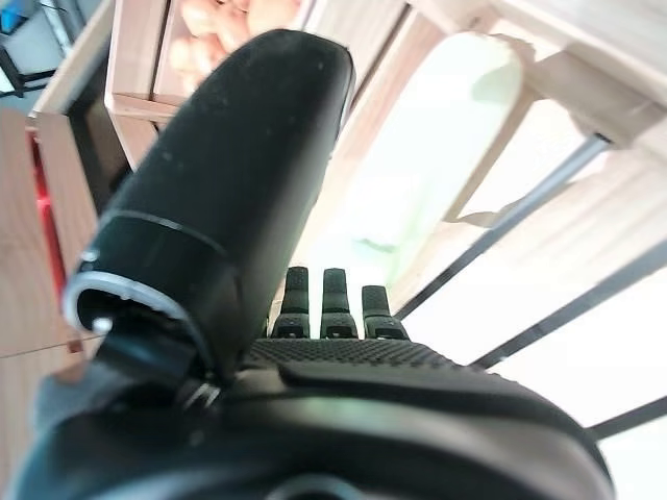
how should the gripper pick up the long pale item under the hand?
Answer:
Grip it gently around the middle and lift slowly so it doesn't get squashed.
Quick check: how far is the point at (416,198) from the spot at (439,181)?
Answer:
1.9 cm
camera to the point at (416,198) distance pls
Answer:
23.0 cm
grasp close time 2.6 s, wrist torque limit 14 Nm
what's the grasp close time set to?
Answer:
2.6 s
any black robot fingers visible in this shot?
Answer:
yes, there are
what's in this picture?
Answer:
A black robot hand reaches over light wooden bins, with a long pale green-white item below it and some rounded peach-orange items in a bin at the top.
What's the z-distance of the spot at (410,247) from the camera?
Answer:
24.3 cm
Tell me how far it is between the spot at (410,247) and the spot at (609,441).
Answer:
19.2 cm
